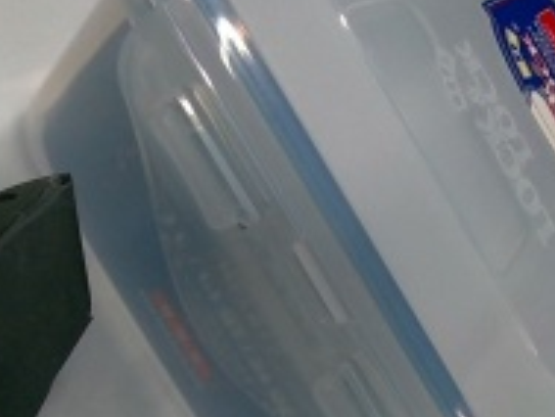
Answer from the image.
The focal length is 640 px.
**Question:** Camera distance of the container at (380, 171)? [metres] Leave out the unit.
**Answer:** 0.094

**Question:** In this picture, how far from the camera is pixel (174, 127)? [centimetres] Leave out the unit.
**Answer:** 9.0

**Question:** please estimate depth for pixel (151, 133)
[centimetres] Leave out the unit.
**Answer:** 9.4

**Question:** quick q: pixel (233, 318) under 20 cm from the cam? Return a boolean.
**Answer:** true

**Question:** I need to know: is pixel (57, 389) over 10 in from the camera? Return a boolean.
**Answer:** false

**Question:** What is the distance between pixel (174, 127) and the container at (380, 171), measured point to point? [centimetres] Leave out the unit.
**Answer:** 3.0

